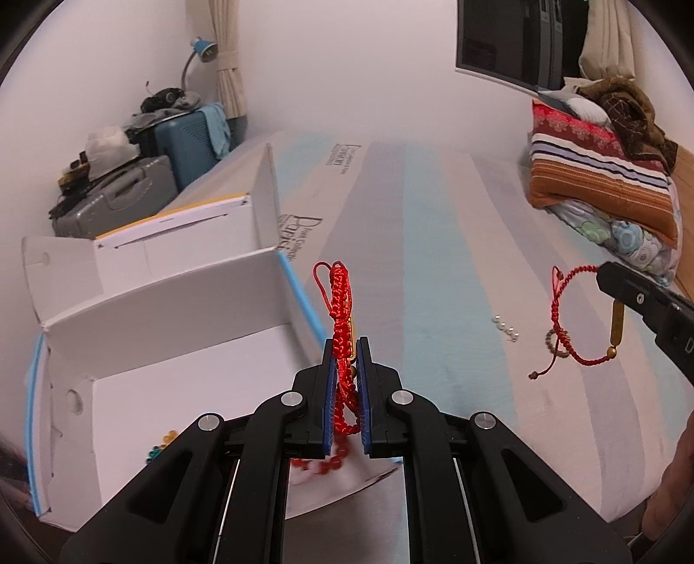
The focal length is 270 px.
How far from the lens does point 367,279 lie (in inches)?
16.56

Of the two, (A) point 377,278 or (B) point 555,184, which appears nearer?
(A) point 377,278

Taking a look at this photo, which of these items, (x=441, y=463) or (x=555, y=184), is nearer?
(x=441, y=463)

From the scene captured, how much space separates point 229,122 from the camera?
985 mm

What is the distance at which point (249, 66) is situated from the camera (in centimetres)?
85.6

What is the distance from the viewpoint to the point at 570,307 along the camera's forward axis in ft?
1.243

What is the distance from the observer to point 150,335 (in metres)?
0.250

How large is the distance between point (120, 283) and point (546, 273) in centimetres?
86.3

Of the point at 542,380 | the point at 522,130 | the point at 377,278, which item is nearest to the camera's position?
the point at 542,380

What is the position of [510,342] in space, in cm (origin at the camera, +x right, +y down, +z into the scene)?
(23.7, 8.1, 32.3)

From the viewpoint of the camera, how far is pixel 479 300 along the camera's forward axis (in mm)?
391

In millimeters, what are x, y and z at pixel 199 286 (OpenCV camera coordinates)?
(-152, 1, 249)

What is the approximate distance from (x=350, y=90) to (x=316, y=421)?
1.229 metres

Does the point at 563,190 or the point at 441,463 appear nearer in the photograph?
the point at 441,463

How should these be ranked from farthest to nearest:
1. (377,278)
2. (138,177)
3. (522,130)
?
(522,130), (138,177), (377,278)

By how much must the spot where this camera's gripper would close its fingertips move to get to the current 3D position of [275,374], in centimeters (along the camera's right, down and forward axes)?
(-8.0, 6.8, 15.8)

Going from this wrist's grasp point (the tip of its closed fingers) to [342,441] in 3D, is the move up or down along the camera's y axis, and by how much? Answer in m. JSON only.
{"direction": "down", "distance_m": 0.119}

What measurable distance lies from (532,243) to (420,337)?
47.7 cm

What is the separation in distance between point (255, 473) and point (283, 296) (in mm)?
264

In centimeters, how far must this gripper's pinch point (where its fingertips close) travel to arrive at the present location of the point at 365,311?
23.9

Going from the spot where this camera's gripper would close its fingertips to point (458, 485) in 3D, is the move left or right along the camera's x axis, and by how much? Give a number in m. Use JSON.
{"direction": "right", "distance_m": 0.025}

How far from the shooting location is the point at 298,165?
32.96 inches

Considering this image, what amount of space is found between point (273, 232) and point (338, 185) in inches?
19.67

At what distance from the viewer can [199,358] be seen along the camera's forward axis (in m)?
0.292

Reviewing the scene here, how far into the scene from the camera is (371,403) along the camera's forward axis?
7.6 cm

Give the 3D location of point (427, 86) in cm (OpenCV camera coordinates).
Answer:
(35.1, -84.7, 86.9)

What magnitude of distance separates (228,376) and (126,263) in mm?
317
